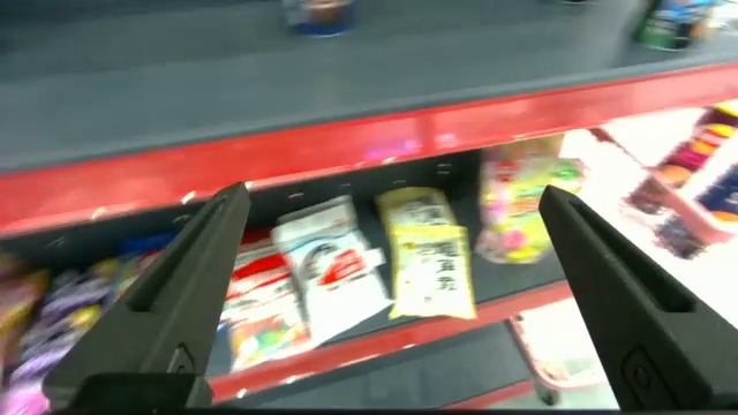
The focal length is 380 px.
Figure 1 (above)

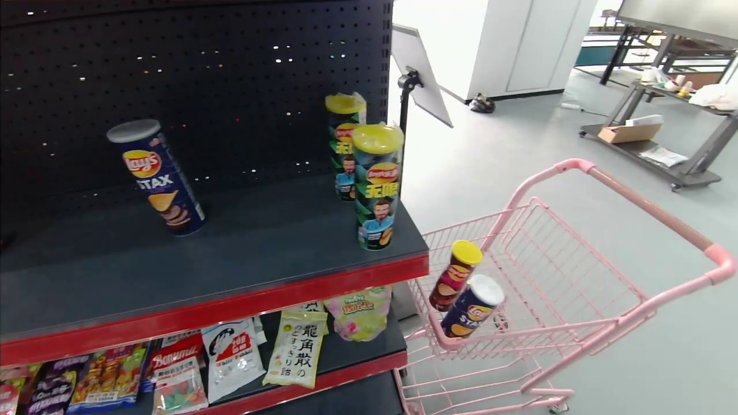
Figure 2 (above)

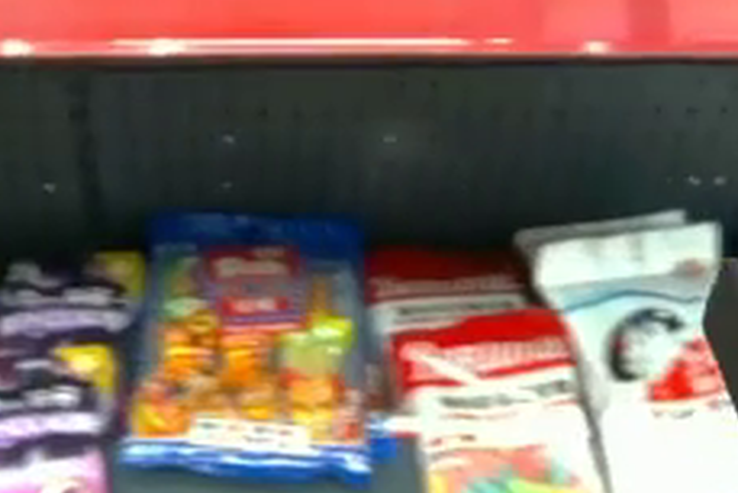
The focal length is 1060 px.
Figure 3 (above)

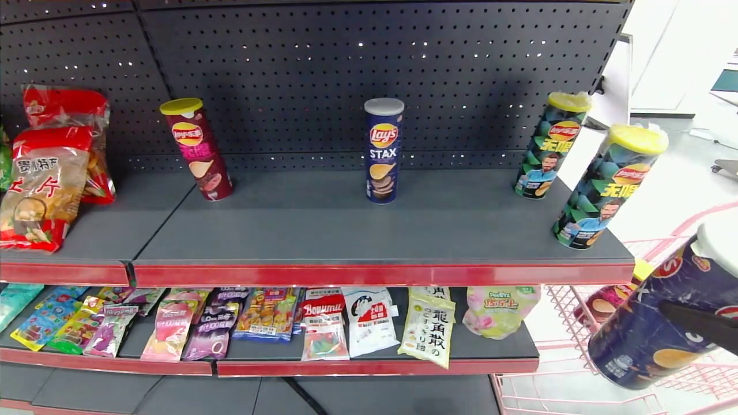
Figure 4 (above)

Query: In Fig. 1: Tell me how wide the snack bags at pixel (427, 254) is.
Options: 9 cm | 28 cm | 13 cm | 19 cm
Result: 13 cm
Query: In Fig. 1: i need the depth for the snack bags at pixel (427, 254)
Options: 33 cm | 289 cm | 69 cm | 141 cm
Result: 69 cm
